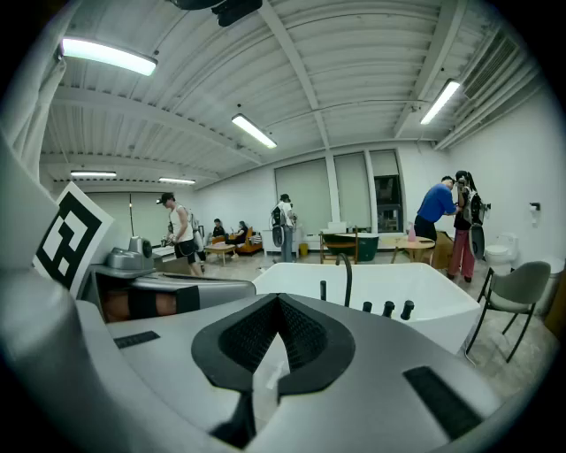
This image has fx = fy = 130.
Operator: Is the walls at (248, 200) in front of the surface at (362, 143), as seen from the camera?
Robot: No
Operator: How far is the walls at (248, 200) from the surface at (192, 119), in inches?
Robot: About 107.4 in.
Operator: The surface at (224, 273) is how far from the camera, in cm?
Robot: It's roughly 258.2 cm from the lens.
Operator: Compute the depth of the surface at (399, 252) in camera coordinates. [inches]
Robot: Somewhere near 102.3 in.
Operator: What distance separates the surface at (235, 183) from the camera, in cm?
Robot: Somewhere near 429.2 cm.
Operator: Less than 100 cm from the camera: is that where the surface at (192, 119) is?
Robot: No
